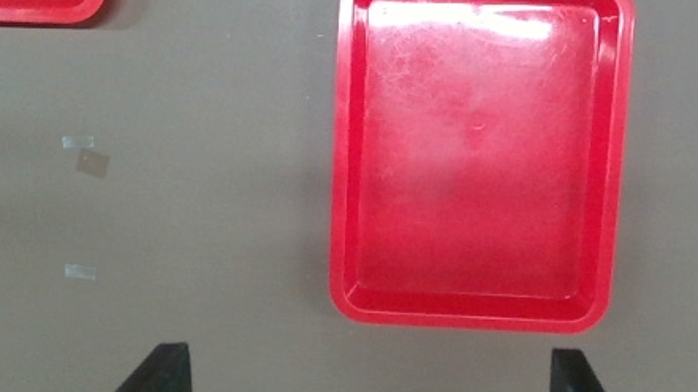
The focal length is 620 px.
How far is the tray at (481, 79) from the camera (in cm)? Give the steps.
Actual size ≈ 26.1 cm
Opposite edges: (335, 141), (622, 156)
Size in pixels = √((622 - 335)² + (156 - 141)²) = 287 px
Distance = focal length · actual size / size in pixels = 620 · 26.1 / 287 = 56.4 cm
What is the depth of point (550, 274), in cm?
59.7
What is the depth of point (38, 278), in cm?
60.8
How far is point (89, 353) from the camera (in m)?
0.616
